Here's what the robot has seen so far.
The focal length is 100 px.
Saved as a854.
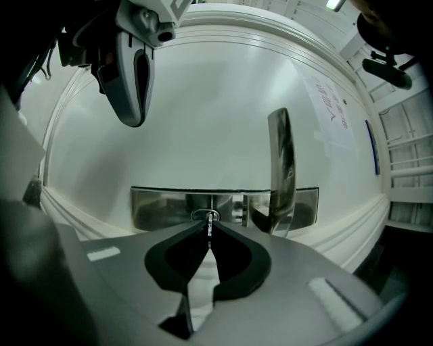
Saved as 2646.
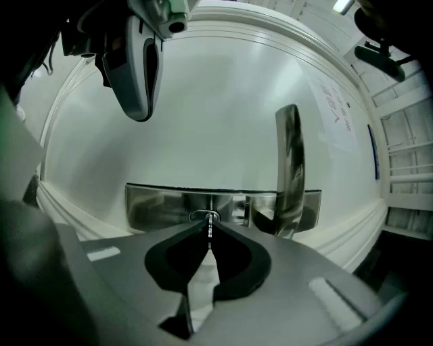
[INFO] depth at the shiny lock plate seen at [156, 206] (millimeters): 125
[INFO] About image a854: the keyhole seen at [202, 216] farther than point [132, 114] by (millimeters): 49
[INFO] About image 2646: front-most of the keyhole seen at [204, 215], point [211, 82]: keyhole seen at [204, 215]
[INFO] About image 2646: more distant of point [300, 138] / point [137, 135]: point [137, 135]
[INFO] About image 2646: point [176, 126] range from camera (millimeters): 143
